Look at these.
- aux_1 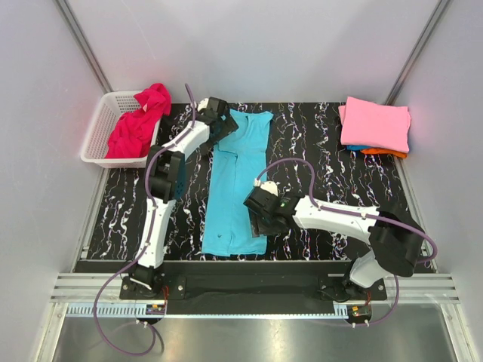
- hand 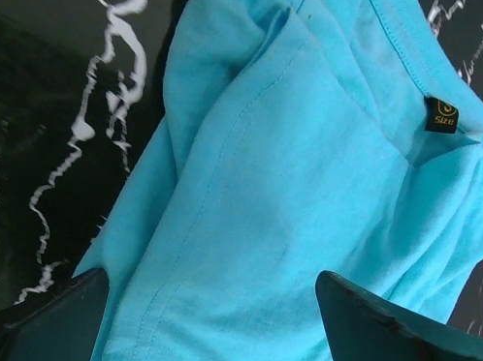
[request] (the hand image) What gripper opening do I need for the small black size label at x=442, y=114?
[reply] 16 millimeters
